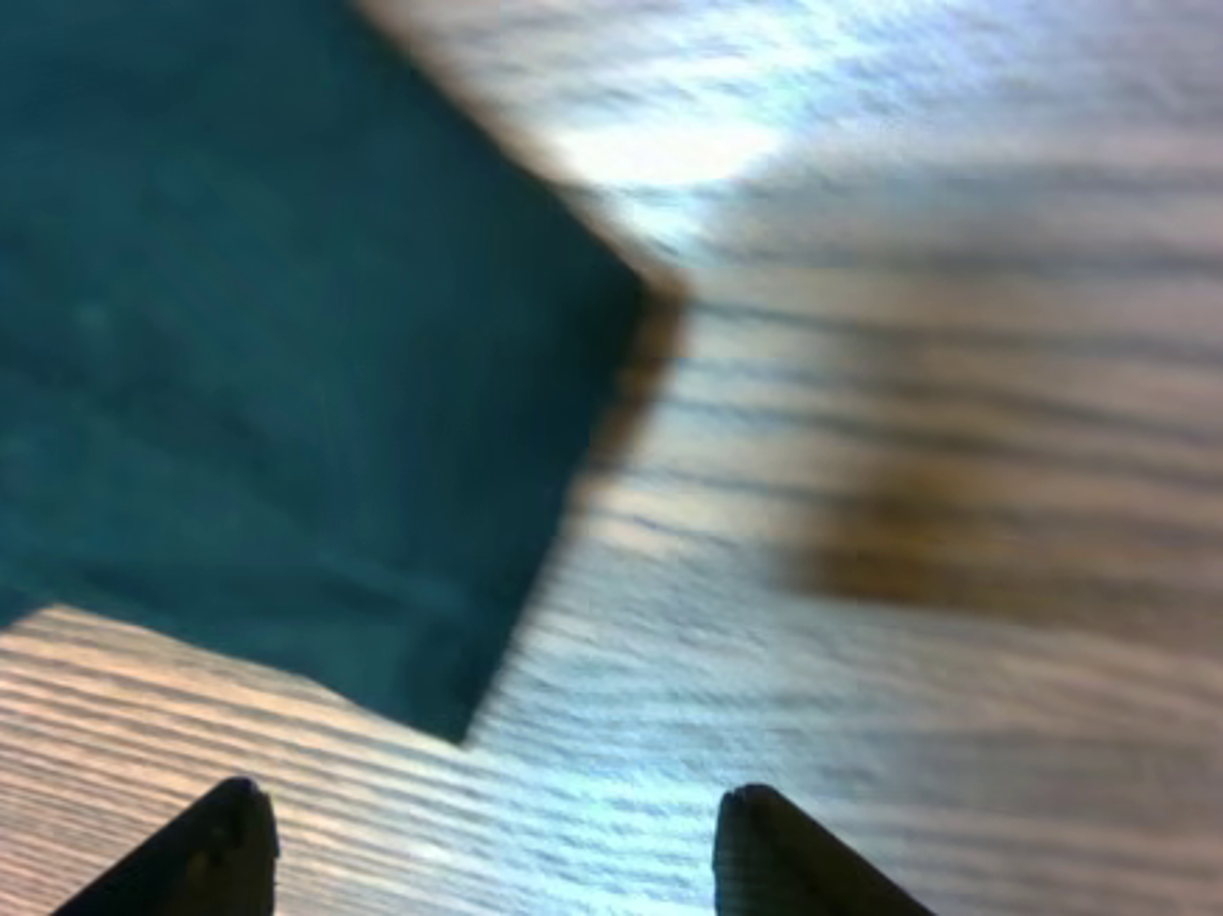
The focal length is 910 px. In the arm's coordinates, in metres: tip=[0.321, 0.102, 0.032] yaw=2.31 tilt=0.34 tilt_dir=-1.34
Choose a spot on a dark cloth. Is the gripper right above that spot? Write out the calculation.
Dark cloth: pixel (118, 325)
Going straight down, the gripper lands at: (578, 659)
Gap right in the image ≈ -0.074 m
Gap up in the image ≈ 0.048 m
Image right, in the arm's axes = (cos(yaw), sin(yaw)) = (cos(2.31), sin(2.31)) = (-0.674, 0.739)
Image up, in the arm's axes = (-sin(yaw), cos(yaw)) = (-0.739, -0.674)
Move = gap right · image right + gap up · image up = -0.074 · (-0.674, 0.739) + 0.048 · (-0.739, -0.674) = (0.014, -0.087) m
New position = tip + move = (0.321, 0.102) + (0.014, -0.087) = (0.335, 0.015) m
Length of the move = √(0.014² + (-0.087)²) = 0.088 m
Lined up (within 0.02 m)? 0.088 ≥ 0.02, so no
